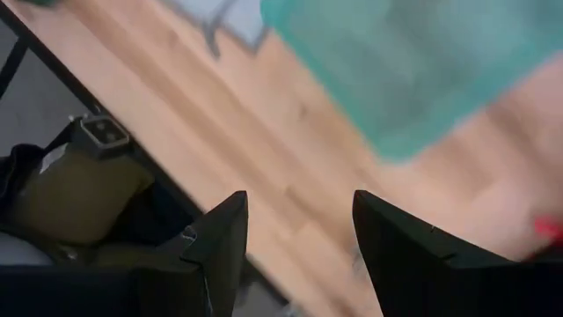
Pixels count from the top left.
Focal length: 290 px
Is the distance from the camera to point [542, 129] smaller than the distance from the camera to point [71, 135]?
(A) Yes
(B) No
(A)
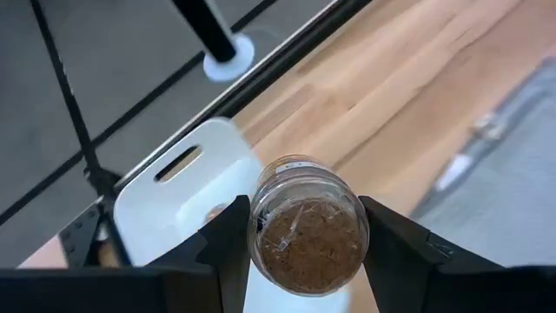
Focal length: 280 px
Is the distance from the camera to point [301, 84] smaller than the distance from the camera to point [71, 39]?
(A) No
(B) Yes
(B)
